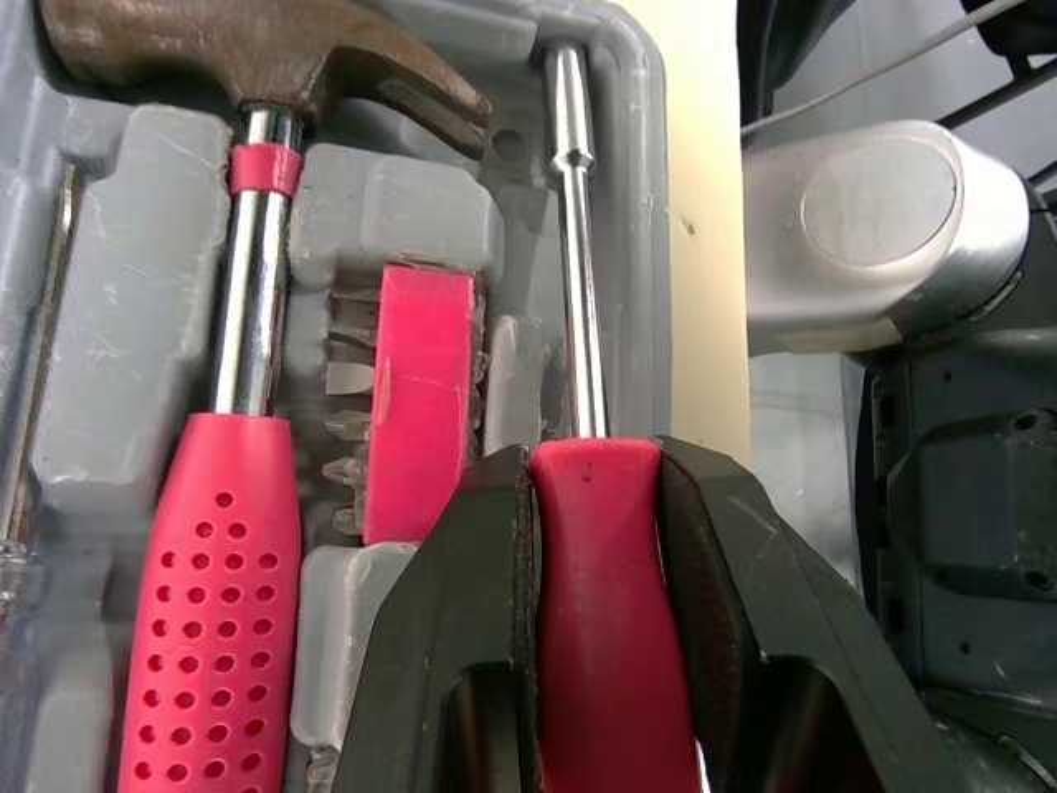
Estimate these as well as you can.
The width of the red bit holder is 0.6 inches.
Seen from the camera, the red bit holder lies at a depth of 4.3 inches.
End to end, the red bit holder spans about 1.8 inches.
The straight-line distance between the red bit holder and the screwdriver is 1.5 inches.
